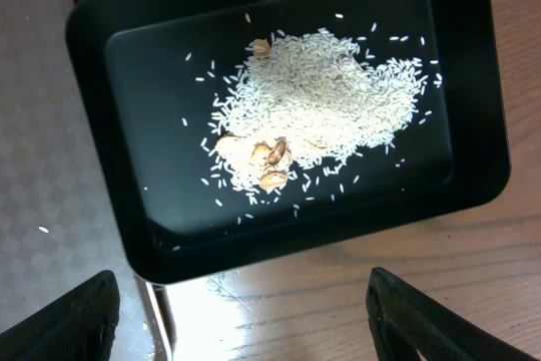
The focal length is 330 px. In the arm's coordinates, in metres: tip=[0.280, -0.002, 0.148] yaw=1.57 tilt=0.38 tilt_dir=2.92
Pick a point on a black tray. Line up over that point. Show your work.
Black tray: pixel (131, 38)
Going straight down, the gripper lands at: (219, 211)
Error right in the picture ≈ -0.063 m
Error up in the picture ≈ 0.127 m
Picture right, in the arm's axes = (cos(yaw), sin(yaw)) = (cos(1.57), sin(1.57)) = (0.001, 1.000)
Picture up, in the arm's axes = (-sin(yaw), cos(yaw)) = (-1.000, 0.001)
Move = error right · picture right + error up · picture up = -0.063 · (0.001, 1.000) + 0.127 · (-1.000, 0.001) = (-0.127, -0.063) m
Target = tip + move = (0.280, -0.002) + (-0.127, -0.063) = (0.153, -0.065) m
Distance to move = √((-0.127)² + (-0.063)²) = 0.142 m
Lined up before moving (within 0.02 m)? 0.142 ≥ 0.02, so no
